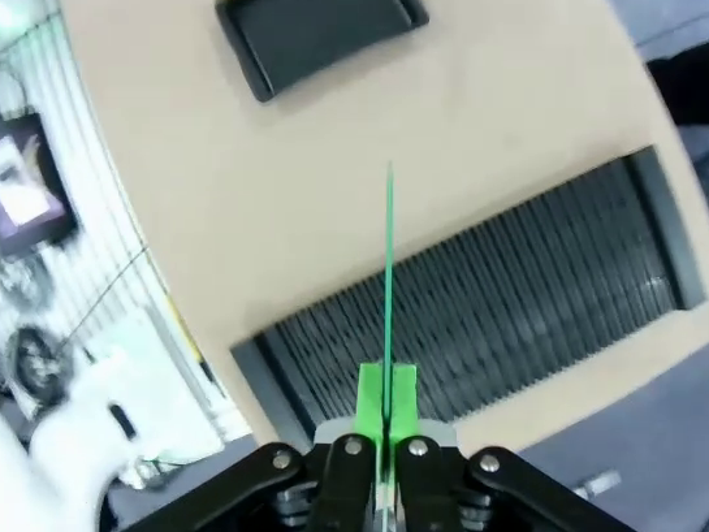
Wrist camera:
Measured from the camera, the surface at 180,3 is 468 mm away.
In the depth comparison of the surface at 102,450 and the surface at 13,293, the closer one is the surface at 102,450.
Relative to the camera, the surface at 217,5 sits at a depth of 435 mm.
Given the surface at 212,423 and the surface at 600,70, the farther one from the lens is the surface at 212,423.
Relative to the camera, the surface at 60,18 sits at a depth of 620 mm.
